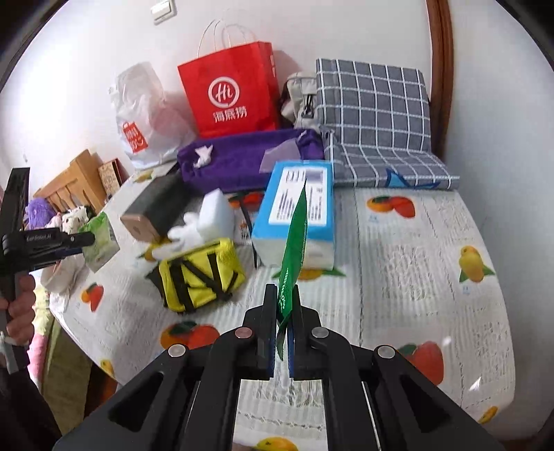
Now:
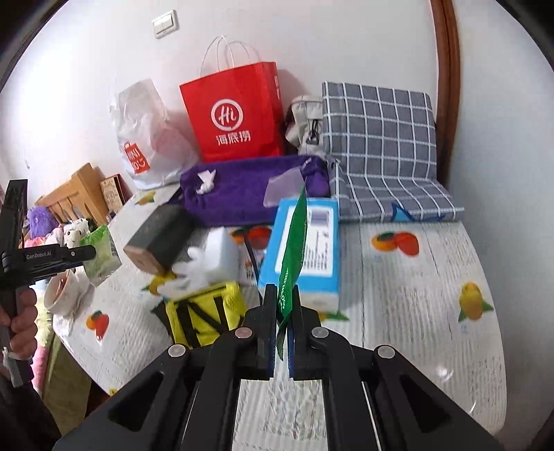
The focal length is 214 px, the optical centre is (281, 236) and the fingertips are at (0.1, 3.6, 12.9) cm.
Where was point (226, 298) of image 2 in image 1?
[220, 254]
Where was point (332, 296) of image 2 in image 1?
[328, 245]
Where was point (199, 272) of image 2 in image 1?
[194, 233]
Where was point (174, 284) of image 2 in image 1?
[169, 248]
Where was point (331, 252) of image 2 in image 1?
[325, 205]
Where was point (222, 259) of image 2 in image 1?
[216, 216]
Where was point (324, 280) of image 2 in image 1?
[319, 229]
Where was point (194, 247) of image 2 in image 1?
[190, 212]
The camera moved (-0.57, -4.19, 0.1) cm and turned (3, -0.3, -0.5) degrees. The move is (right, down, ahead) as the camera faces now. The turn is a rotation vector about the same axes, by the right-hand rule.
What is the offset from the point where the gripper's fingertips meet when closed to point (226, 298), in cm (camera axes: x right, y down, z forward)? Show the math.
Same point in image 1: (220, 254)
Lens distortion: too large to triangulate
Depth by eye ≈ 24.7 cm
Right of the camera ≈ -6.7 cm
Down from the camera ≈ 7.6 cm
From the fingertips = (right, down, depth) - fingertips = (-6.7, 7.6, 24.7) - (0.1, 3.6, 12.9) = (-6.8, 4.0, 11.8) cm
If I closed now, would that point be between the fingertips? no
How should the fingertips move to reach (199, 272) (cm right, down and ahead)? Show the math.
Same point in image 1: (194, 233)
Lens distortion: too large to triangulate
Depth by eye ≈ 28.6 cm
Right of the camera ≈ -11.7 cm
Down from the camera ≈ 5.2 cm
From the fingertips = (right, down, depth) - fingertips = (-11.7, 5.2, 28.6) - (0.1, 3.6, 12.9) = (-11.8, 1.6, 15.7) cm
If I closed now, would that point be between the fingertips? no
